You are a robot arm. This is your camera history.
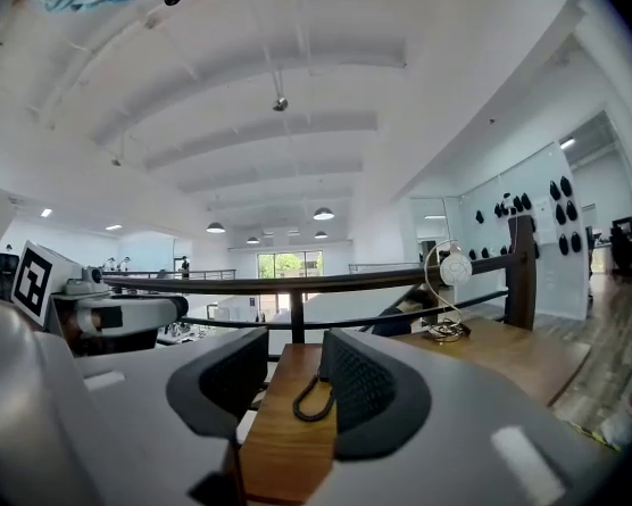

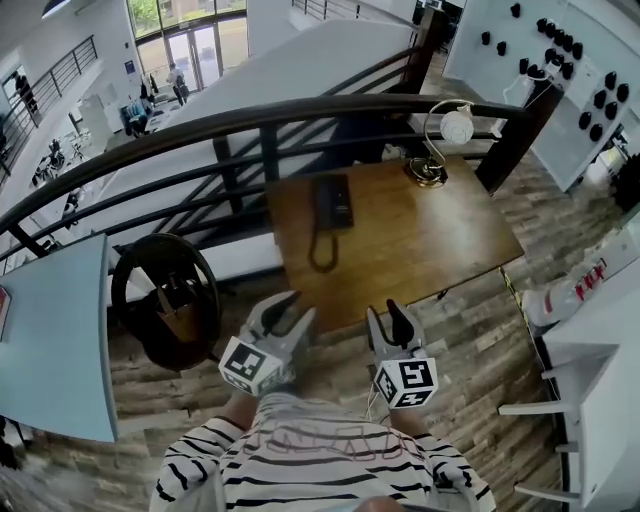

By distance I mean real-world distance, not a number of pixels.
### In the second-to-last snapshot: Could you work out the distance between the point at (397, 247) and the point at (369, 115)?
Roughly 2.79 meters

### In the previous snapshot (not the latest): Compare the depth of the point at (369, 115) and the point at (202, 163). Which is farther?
The point at (202, 163)

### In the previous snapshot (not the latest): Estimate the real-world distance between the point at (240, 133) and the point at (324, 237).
Roughly 4.41 meters

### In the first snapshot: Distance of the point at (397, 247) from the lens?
Roughly 3.55 meters

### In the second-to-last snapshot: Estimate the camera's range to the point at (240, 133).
Roughly 2.91 meters

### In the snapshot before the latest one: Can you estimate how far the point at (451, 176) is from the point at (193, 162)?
Roughly 5.94 meters

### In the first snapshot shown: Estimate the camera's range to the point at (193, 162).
Roughly 3.31 meters

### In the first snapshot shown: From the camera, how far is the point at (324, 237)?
Roughly 6.43 meters

